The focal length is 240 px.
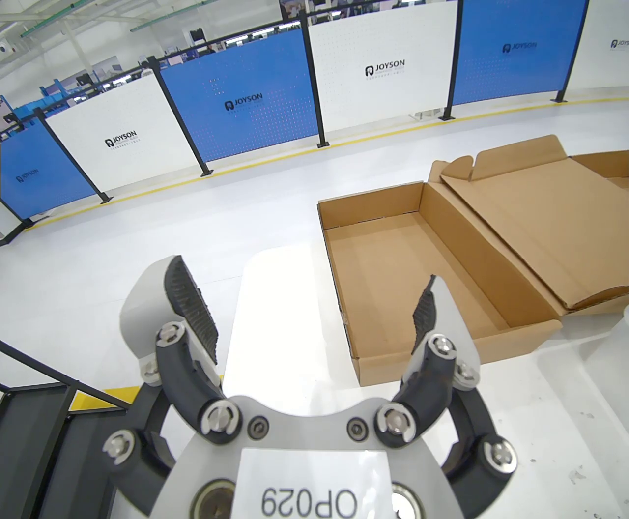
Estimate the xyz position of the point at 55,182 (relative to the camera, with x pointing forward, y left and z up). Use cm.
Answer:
(268.6, 309.2, 101.7)

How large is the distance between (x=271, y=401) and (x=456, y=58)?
332.5 cm

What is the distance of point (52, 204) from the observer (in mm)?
2841

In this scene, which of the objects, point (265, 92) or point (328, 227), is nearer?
point (328, 227)

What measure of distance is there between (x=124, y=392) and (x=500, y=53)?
163.00 inches

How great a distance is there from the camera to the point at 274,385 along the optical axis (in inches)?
11.63

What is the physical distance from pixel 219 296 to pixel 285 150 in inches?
84.30

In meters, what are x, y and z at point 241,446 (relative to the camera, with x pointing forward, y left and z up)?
(0.056, 0.016, -0.045)

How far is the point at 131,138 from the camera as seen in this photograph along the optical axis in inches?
101.51

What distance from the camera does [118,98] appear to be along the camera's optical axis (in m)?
2.313

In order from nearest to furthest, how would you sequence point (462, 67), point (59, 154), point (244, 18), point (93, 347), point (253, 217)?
point (93, 347), point (253, 217), point (462, 67), point (59, 154), point (244, 18)

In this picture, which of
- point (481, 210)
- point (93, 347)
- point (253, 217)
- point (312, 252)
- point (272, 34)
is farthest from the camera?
point (272, 34)

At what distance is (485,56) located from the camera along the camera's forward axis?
218.7 centimetres

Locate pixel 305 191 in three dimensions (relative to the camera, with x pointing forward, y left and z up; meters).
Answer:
(2.052, -0.011, 0.629)

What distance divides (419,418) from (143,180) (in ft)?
12.114

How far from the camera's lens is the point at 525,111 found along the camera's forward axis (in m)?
2.420

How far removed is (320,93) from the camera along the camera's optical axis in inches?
94.17

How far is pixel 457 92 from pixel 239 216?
2709mm

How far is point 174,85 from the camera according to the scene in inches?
92.04

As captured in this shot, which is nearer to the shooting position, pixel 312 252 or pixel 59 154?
pixel 312 252

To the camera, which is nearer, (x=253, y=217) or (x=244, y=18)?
(x=253, y=217)

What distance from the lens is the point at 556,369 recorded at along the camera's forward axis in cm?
24.1

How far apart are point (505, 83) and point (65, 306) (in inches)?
182.07
